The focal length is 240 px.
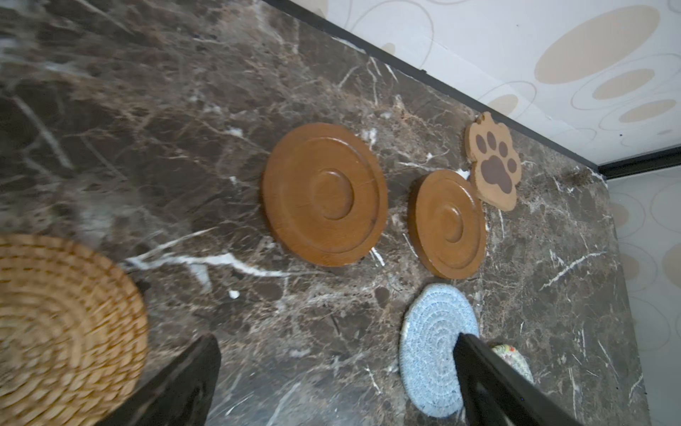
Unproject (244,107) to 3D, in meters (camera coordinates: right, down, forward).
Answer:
(-0.070, -0.074, 0.180)

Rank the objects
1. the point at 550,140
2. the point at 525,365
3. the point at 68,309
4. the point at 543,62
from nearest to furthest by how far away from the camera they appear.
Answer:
the point at 68,309, the point at 525,365, the point at 543,62, the point at 550,140

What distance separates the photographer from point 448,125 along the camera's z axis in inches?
11.60

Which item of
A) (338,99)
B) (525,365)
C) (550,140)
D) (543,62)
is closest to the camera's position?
(338,99)

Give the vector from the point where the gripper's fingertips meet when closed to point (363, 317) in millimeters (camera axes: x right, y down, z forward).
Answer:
(22, 30, 105)

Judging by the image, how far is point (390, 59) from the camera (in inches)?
10.99

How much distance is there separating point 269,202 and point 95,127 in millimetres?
104

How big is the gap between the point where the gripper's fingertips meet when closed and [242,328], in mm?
88

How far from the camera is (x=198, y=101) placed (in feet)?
0.54

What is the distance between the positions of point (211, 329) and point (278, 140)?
0.432 ft

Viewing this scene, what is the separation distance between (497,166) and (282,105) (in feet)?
0.95

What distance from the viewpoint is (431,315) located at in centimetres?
22.6

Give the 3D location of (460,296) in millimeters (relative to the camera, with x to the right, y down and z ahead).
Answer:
(127, 81, 247)

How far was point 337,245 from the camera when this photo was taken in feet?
0.62

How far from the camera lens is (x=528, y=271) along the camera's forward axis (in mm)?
327

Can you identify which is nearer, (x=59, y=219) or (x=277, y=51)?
(x=59, y=219)

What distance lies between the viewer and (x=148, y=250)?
0.14m

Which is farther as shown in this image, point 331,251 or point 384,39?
point 384,39

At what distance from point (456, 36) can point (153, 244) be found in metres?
0.35

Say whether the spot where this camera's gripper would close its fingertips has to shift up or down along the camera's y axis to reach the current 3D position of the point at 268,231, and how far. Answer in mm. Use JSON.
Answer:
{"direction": "up", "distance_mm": 38}

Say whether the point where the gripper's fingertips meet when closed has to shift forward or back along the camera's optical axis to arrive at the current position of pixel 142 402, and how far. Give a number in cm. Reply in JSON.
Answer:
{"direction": "back", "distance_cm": 3.2}

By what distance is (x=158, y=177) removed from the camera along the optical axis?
0.485 ft

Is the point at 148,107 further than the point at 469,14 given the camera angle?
No

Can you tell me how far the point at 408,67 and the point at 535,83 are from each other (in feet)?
0.67

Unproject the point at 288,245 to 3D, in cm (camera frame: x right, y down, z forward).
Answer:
(-3.5, 2.1, 16.7)

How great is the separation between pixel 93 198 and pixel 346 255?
0.518ft

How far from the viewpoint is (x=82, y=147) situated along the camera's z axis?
0.13m
